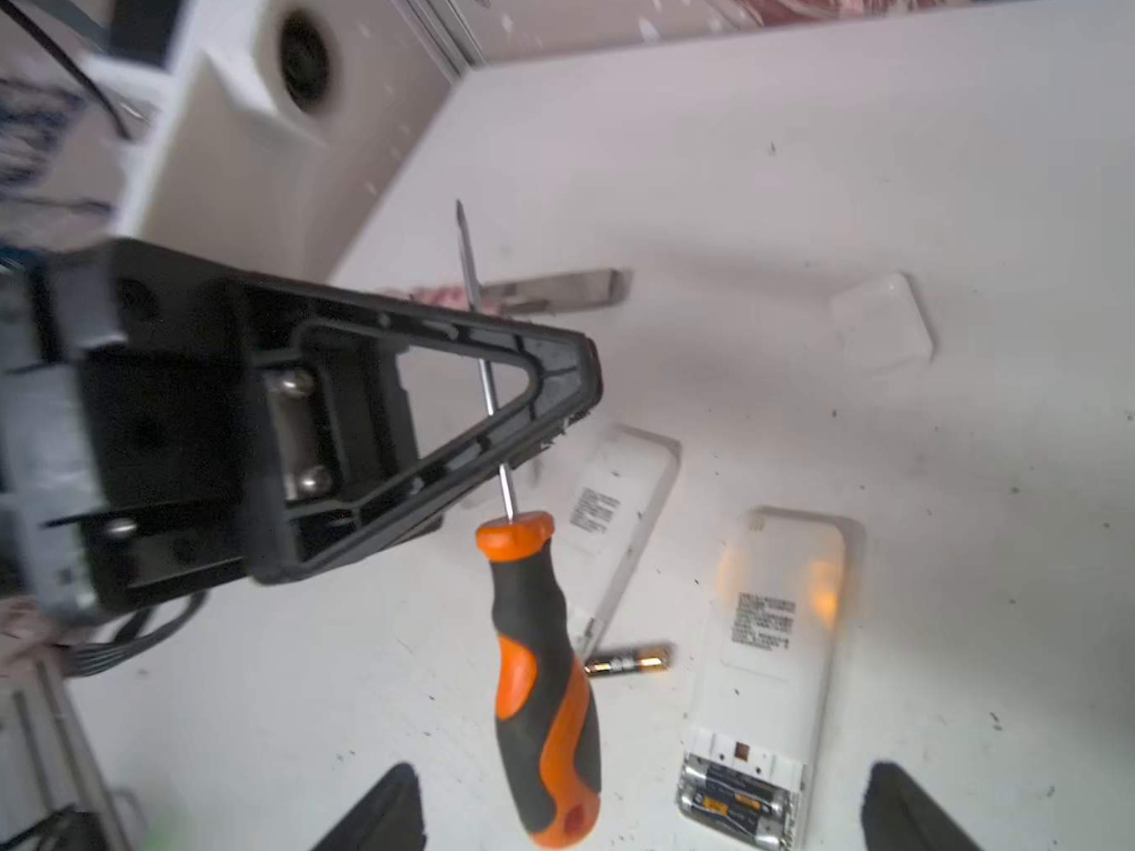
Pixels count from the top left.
Question: When painting this scene from back to front, would the white remote control located at (770, 663) be painted after the orange-and-black screwdriver located at (547, 688)?
Answer: no

Question: Would a camera move just long enough to touch the orange-and-black screwdriver located at (547, 688) be too short to touch the white remote control located at (770, 663)?
Answer: yes

Question: If the orange-and-black screwdriver located at (547, 688) were spun around to face directly away from the white remote control located at (770, 663), which side of the picture would it be facing, right or left?
Answer: left

Question: Suppose the white remote control located at (770, 663) stays put and the orange-and-black screwdriver located at (547, 688) gets nudged toward it. Seen from the camera, does the orange-and-black screwdriver located at (547, 688) slide left or right?
Answer: right

